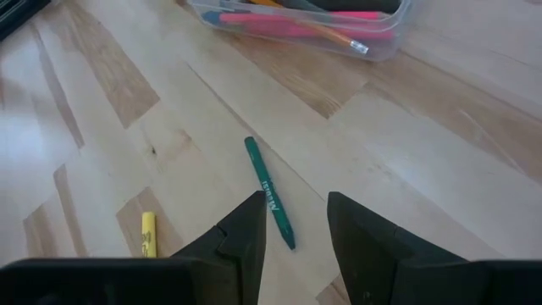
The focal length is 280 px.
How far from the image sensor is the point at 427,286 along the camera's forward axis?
0.162 ft

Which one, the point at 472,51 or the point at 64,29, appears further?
the point at 64,29

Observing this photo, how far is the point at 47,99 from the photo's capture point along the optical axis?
0.343 metres

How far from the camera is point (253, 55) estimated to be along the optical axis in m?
0.258

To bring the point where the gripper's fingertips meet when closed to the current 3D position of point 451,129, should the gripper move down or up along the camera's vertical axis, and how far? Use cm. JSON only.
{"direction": "up", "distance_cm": 3.5}

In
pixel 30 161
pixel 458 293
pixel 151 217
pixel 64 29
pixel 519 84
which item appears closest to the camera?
pixel 458 293

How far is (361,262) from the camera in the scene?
0.250 ft

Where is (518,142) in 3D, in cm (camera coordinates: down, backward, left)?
(-0.7, -15.8, -14.2)

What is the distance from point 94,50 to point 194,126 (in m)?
0.229

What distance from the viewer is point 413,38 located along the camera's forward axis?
20.9cm

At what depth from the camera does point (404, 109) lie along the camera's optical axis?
188 mm

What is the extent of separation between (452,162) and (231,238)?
0.154 meters

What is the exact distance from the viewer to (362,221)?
0.079 metres

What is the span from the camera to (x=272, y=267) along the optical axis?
17.3 cm

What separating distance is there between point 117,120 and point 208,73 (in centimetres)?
10.8

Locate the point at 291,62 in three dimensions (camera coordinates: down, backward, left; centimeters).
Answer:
(-8.0, -23.9, -1.7)

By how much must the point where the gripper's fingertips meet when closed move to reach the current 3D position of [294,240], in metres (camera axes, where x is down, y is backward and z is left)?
(0.036, -0.066, -0.003)

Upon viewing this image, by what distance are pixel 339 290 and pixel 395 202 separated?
0.200ft

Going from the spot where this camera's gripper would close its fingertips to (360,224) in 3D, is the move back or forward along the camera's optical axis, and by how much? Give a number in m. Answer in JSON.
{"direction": "back", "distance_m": 0.033}

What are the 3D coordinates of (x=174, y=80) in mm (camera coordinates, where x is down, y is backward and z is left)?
(-76, -279, 99)

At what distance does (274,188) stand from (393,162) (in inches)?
3.15

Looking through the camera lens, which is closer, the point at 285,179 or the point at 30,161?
the point at 285,179

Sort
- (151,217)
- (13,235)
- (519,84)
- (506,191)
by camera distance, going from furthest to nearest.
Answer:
(13,235) > (151,217) > (519,84) > (506,191)

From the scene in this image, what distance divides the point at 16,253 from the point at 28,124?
6.57 inches

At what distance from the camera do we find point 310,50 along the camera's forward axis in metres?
0.238

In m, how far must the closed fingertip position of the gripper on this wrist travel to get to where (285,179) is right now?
0.086

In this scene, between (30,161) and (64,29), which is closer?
(30,161)
